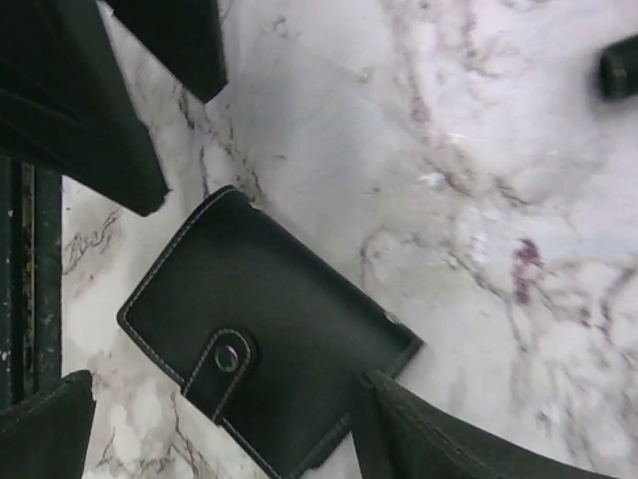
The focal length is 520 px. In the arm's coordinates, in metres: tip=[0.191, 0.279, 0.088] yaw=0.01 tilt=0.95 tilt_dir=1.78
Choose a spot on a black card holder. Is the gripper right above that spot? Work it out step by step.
Black card holder: pixel (261, 332)
Where the gripper would land: (266, 372)
Offset right in the picture ≈ -0.002 m
Offset up in the picture ≈ 0.016 m
Picture right, in the arm's axes = (cos(yaw), sin(yaw)) = (cos(0.01), sin(0.01)) = (1.000, 0.010)
Picture up, in the arm's axes = (-sin(yaw), cos(yaw)) = (-0.010, 1.000)
Move = offset right × picture right + offset up × picture up = -0.002 × (1.000, 0.010) + 0.016 × (-0.010, 1.000) = (-0.002, 0.016) m
Target = tip + move = (0.191, 0.279) + (-0.002, 0.016) = (0.189, 0.295) m
Length of the move = √((-0.002)² + 0.016²) = 0.016 m
Lined up (within 0.02 m)? 0.016 < 0.02, so yes
